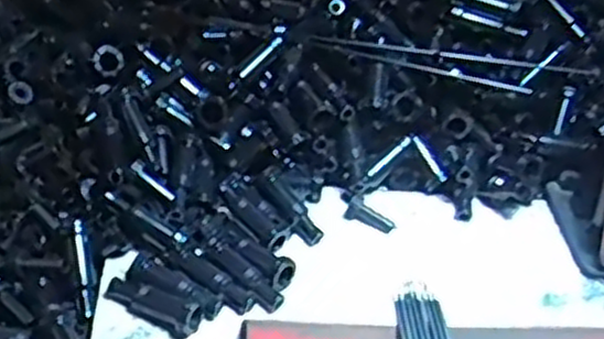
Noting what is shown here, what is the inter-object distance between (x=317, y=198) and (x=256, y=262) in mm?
109

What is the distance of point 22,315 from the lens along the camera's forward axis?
527 mm

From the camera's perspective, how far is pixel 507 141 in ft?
2.279

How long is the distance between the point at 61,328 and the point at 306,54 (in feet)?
1.028

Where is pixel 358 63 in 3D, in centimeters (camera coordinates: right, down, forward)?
(4.6, -8.6, 68.6)

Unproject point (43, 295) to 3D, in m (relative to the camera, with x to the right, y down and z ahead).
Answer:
(-0.175, 0.085, 0.543)

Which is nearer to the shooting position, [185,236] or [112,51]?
[185,236]

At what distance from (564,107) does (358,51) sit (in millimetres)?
182

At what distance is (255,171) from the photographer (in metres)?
0.669

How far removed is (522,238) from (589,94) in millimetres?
145

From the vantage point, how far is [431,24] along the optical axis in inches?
28.86

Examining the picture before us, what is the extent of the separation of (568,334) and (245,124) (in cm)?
29.1

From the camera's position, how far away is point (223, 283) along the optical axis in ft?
1.823

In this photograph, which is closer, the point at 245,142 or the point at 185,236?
the point at 185,236

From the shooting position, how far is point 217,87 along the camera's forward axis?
2.115 ft

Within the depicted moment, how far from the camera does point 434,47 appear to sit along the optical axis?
0.720 m

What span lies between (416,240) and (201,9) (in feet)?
0.900

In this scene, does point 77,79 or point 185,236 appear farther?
point 77,79

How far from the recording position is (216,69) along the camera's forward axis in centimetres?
64.3

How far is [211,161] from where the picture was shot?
2.117 ft

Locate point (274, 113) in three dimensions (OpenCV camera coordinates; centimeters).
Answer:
(-2.2, -4.5, 67.1)
